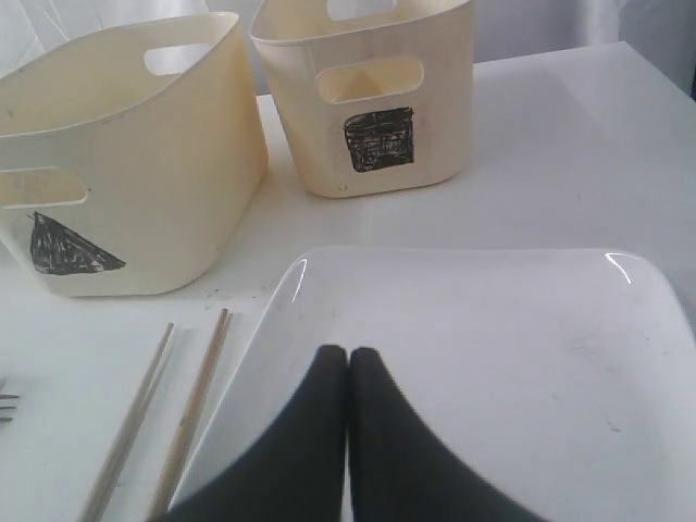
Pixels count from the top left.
Input: What distance is the surface at (220, 59) from the camera at?
Output: About 0.420 metres from the camera.
Input: Can you tell if the surface at (129, 310) is closer to the camera than the white plate at (488, 358)?
Output: No
Input: Range to the surface at (489, 128)?
Output: Looks like 0.531 metres.
Input: Tell me how far into the scene the surface at (163, 465) sits, measured from the camera.
Output: About 0.291 metres from the camera.
Input: How far away does the surface at (525, 82) sit from the point where this was shot?
Output: Maybe 0.600 metres.
Input: The surface at (74, 349) is how far from the camera?
Output: Close to 0.386 metres.
